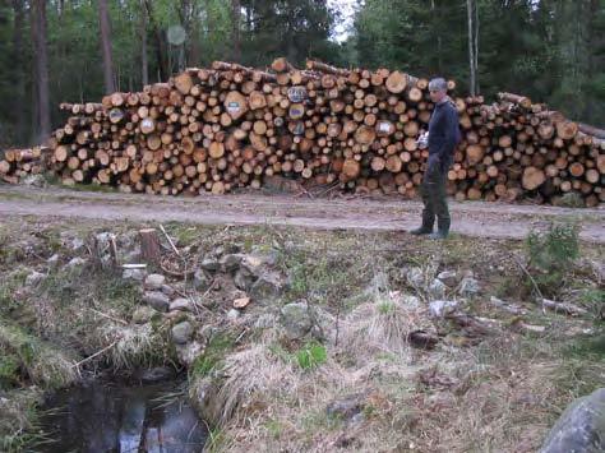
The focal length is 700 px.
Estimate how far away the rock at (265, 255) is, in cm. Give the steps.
Edge pixels: (251, 253), (281, 254)
Physical size ≈ 30.6 cm
Apparent size = √((281 − 251)² + (254 − 253)²) = 30 px
Depth = focal length × physical size / apparent size = 700 × 30.6 / 30 = 714.0 cm
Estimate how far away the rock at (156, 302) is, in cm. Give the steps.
Edge pixels: (144, 292), (168, 307)
Physical size ≈ 28.3 cm
Apparent size = √((168 − 144)² + (307 − 292)²) = 28 px
Depth = focal length × physical size / apparent size = 700 × 28.3 / 28 = 707.5 cm
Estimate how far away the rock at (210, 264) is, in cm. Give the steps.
Edge pixels: (200, 264), (220, 264)
Physical size ≈ 21.0 cm
Apparent size = 220 − 200 = 20 px
Depth = focal length × physical size / apparent size = 700 × 21.0 / 20 = 735.0 cm
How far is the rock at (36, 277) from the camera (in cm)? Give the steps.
Edge pixels: (27, 284), (44, 272)
Physical size ≈ 21.5 cm
Apparent size = √((44 − 27)² + (284 − 272)²) = 21 px
Depth = focal length × physical size / apparent size = 700 × 21.5 / 21 = 716.7 cm
